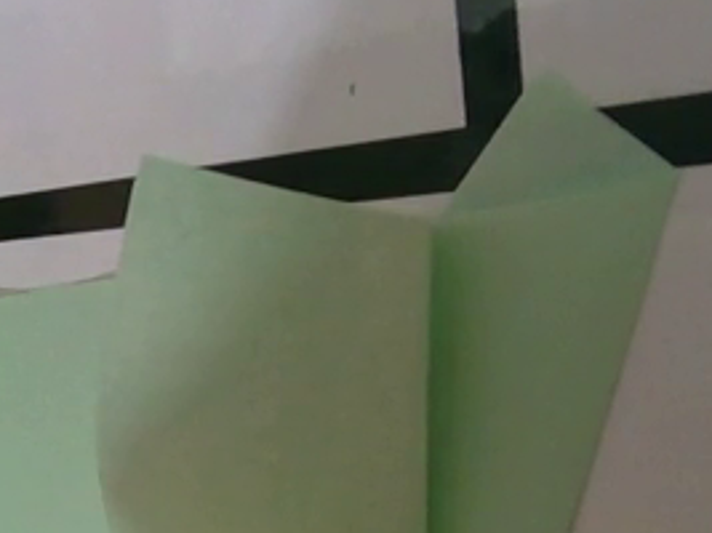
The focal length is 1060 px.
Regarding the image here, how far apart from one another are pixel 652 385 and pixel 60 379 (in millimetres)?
52

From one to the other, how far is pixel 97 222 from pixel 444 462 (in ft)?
0.117

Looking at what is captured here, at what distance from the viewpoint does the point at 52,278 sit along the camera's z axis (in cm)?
9.2

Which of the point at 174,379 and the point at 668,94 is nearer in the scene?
the point at 668,94

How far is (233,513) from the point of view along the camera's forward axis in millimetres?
86

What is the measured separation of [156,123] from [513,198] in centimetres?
3.0

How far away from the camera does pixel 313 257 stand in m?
0.077

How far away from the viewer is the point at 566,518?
7.1cm

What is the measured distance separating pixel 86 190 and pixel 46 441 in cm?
2.5

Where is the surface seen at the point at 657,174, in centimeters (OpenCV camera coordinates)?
(1.7, -0.5, 6.6)

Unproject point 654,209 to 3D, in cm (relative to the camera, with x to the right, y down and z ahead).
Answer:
(1.7, -0.3, 6.6)

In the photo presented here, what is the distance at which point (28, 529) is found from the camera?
0.323 feet

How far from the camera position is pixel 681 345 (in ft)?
0.218

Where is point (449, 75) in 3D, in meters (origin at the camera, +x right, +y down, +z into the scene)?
(0.006, -0.012, 0.071)

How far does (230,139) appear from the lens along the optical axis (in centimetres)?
8.1

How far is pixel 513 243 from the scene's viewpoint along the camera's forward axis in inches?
2.78

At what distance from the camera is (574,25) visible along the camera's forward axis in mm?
67

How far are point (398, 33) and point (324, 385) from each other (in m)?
0.025

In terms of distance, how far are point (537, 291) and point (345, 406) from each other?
0.056 ft
